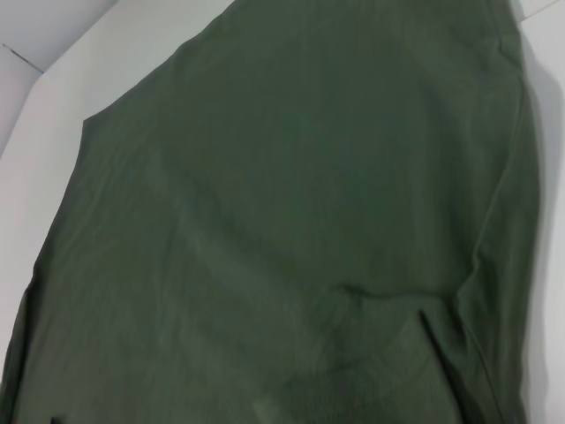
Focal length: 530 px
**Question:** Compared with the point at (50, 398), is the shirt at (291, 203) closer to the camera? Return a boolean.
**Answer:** True

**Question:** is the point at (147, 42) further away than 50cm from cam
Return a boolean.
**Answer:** True

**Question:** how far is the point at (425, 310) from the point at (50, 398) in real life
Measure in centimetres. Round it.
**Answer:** Roughly 34cm

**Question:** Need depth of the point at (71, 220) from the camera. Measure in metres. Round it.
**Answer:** Roughly 0.60m

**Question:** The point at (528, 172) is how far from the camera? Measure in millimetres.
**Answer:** Roughly 244mm

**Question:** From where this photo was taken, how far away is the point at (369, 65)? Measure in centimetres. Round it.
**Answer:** Roughly 36cm

